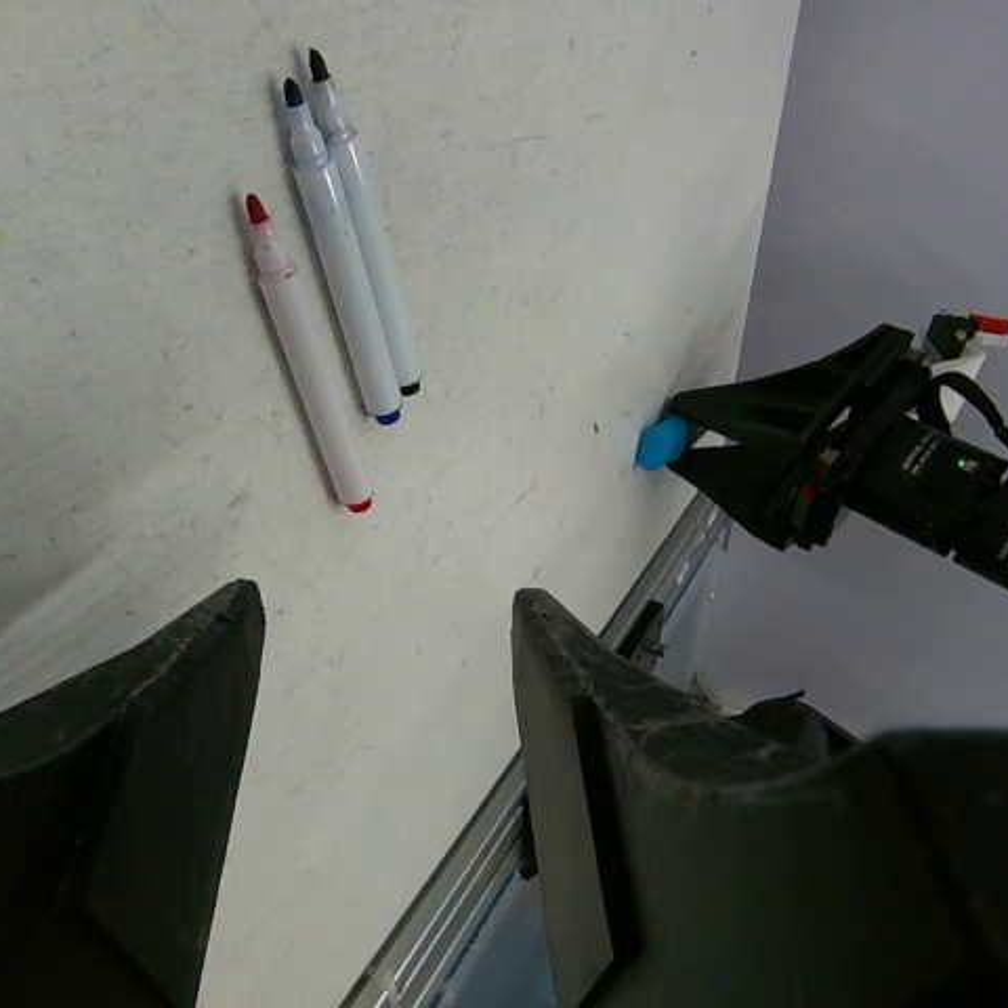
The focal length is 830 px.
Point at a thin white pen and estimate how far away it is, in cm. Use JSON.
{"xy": [318, 179], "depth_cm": 17.0}
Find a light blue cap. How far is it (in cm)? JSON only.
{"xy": [664, 442], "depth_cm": 45.6}
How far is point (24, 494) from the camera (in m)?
0.141
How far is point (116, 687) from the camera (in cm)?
9.6
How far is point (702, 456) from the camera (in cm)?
48.6
